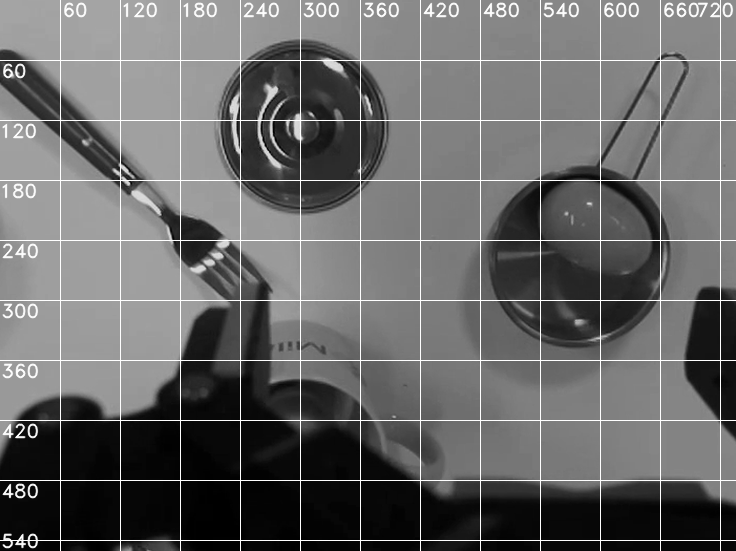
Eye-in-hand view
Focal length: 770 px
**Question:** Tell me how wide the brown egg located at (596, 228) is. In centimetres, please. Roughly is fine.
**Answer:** 4 cm

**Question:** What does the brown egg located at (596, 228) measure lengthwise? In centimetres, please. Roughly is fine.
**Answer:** 6 cm

